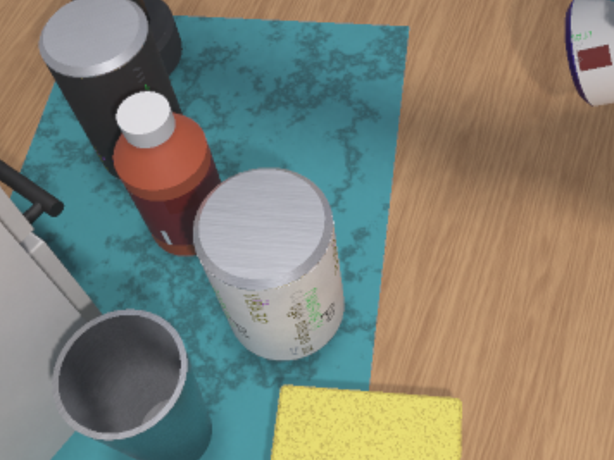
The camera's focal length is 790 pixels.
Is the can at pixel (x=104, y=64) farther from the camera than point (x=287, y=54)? no
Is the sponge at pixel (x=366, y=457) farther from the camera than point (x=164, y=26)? no
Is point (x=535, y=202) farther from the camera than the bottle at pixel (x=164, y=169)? yes
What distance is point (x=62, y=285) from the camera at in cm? I'd say 42 centimeters.
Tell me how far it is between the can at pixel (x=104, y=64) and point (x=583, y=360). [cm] About 33 centimeters apart.
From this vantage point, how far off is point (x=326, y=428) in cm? The depth is 44 centimeters.
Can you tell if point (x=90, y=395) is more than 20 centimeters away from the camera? yes
